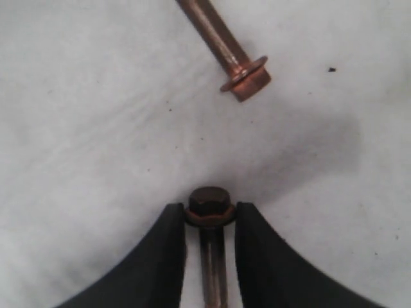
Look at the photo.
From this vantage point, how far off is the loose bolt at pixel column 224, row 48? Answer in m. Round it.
0.12 metres or so.

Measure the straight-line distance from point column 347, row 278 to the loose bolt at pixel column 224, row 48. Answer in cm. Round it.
My estimate is 13 centimetres.

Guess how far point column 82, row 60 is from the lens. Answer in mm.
Somewhere near 128 millimetres.

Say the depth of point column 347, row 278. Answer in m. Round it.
About 0.16 metres.

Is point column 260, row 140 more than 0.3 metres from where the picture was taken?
no

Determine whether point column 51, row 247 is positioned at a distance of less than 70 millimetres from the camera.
no

